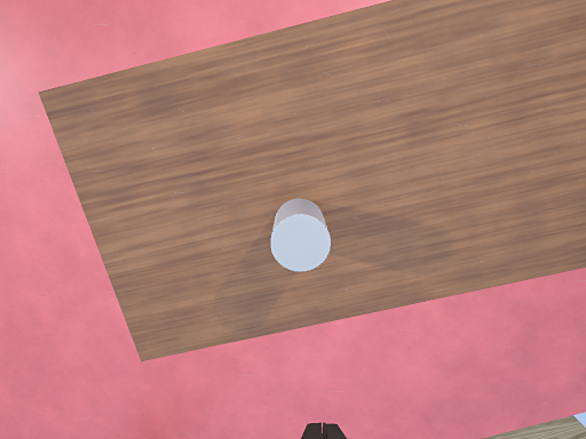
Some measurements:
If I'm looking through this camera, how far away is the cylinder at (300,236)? 33.0 centimeters.
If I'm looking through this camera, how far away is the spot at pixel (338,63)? 36.8 centimeters.
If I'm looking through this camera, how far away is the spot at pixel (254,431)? 47.6 centimeters.
